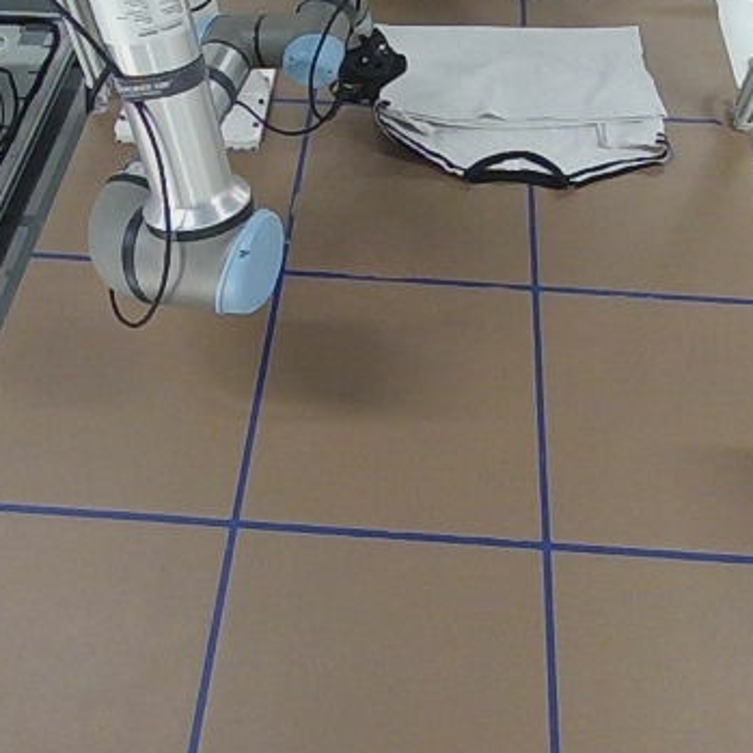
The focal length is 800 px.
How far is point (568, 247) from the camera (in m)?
1.287
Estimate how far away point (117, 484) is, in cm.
105.5
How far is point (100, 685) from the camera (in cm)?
91.3
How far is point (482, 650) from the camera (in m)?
0.935
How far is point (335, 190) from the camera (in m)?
1.354
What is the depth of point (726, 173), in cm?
138.4
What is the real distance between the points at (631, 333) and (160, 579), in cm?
73.8
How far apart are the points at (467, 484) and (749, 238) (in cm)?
64.3
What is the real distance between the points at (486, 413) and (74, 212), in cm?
75.0
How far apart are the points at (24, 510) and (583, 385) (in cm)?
77.3
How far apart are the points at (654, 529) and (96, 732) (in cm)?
70.5
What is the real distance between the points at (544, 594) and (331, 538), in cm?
27.2
